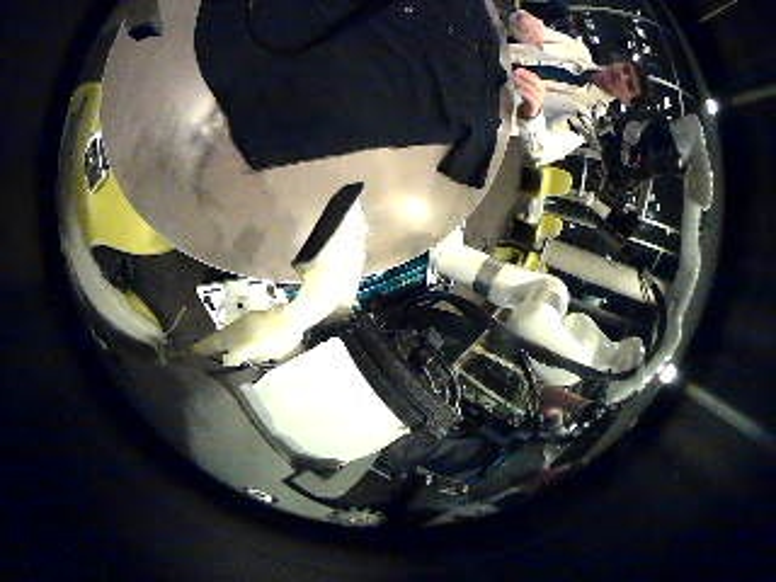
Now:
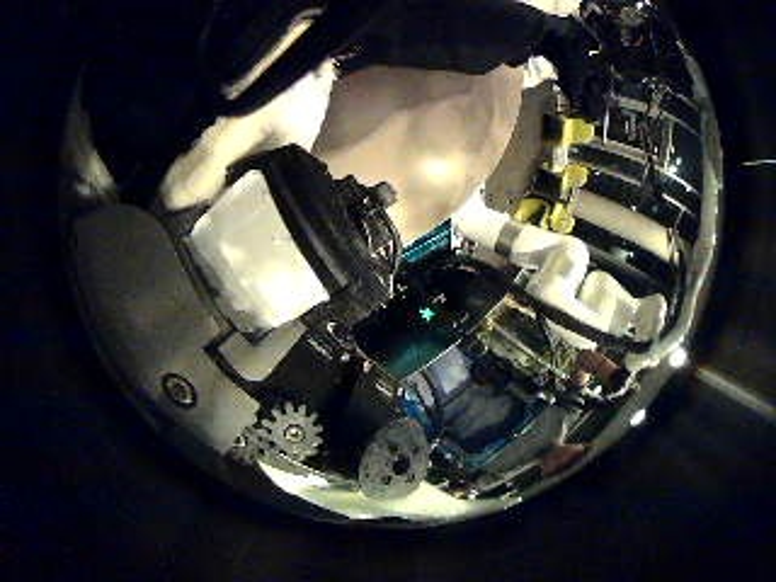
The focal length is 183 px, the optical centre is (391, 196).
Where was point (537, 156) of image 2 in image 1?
[514, 205]
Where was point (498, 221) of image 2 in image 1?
[477, 260]
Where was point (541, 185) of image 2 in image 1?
[517, 234]
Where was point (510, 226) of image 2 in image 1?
[489, 264]
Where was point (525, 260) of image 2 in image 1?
[504, 298]
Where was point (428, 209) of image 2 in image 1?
[410, 236]
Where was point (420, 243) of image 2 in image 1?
[396, 275]
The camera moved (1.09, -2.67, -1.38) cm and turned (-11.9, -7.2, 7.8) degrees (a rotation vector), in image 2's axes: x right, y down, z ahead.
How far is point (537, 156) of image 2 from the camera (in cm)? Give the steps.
Same point in image 1: (514, 205)
Lens distortion: too large to triangulate
Depth by eye ≈ 225.4 cm
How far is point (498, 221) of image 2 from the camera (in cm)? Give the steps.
Same point in image 1: (477, 260)
Lens distortion: too large to triangulate
Depth by eye ≈ 38.4 cm
